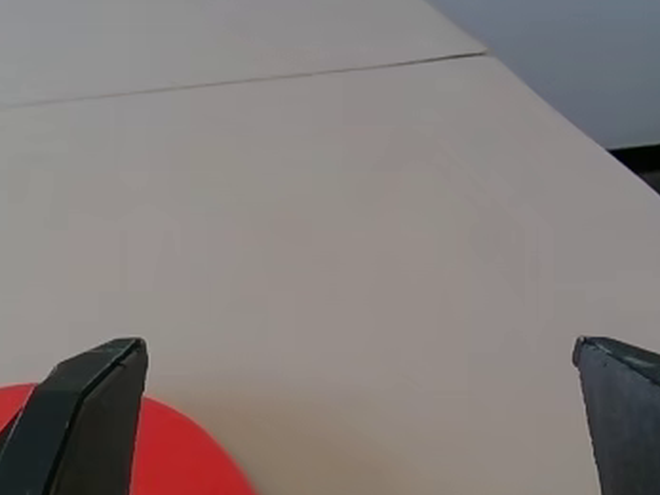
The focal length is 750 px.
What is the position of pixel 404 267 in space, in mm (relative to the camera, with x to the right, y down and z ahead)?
(30, 9, 305)

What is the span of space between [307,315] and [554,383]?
9.1 centimetres

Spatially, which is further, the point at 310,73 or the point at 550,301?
the point at 310,73

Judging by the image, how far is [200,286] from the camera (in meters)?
0.291

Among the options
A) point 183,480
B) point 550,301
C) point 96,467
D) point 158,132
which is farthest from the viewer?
point 158,132

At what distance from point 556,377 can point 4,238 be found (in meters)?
0.228

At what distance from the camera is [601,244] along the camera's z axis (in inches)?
12.69

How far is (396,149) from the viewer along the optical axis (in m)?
0.390

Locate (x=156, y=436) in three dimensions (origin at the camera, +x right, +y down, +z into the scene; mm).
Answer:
(-52, 57, 219)

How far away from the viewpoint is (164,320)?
0.896 ft

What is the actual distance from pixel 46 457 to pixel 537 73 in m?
1.701

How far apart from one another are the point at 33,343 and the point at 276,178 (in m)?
0.145

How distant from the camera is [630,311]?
0.937ft

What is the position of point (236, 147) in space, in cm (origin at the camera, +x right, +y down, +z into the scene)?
(-4.8, -5.0, 38.7)

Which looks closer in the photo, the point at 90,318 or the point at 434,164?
the point at 90,318

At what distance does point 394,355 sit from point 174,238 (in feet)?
0.370

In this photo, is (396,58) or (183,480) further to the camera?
(396,58)

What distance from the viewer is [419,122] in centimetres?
41.6

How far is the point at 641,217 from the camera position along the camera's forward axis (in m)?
0.341

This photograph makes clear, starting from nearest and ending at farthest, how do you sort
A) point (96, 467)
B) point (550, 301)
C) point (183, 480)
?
point (96, 467), point (183, 480), point (550, 301)

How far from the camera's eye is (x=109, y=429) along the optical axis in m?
0.100

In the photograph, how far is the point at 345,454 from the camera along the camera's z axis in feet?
0.735

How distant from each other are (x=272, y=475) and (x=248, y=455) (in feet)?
0.034
